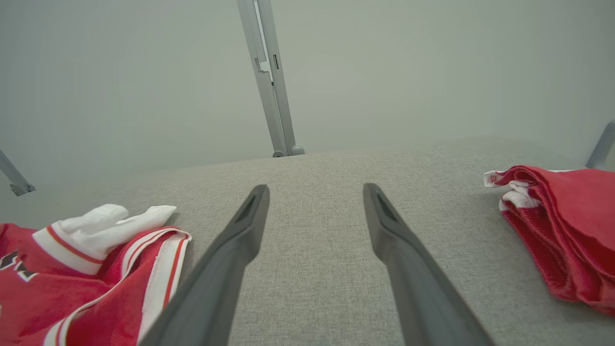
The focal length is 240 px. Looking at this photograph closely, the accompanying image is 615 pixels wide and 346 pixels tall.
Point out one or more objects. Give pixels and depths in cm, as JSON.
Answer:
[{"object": "grey metal post", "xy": [269, 76], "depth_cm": 62.4}, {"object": "garment", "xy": [72, 278], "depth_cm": 17.6}]

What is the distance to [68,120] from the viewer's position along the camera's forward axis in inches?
27.70

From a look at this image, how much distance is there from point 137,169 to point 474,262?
926 mm

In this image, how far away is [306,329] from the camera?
17.0cm

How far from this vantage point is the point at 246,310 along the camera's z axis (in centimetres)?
18.6

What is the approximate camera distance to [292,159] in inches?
15.87

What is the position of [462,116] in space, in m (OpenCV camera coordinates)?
(0.439, -0.160, 0.654)

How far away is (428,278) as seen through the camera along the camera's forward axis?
0.065 m

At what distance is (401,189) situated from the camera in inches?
11.34

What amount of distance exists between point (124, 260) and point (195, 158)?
1.971ft

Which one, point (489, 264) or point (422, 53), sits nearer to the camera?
point (489, 264)

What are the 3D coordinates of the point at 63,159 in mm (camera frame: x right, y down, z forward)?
(-832, -47, 779)

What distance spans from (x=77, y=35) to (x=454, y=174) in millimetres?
903

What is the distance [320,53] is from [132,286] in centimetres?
59.3

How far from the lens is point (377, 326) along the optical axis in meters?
0.166

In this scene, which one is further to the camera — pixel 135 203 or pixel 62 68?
pixel 62 68

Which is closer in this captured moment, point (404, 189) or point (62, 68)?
point (404, 189)

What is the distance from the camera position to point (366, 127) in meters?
0.688
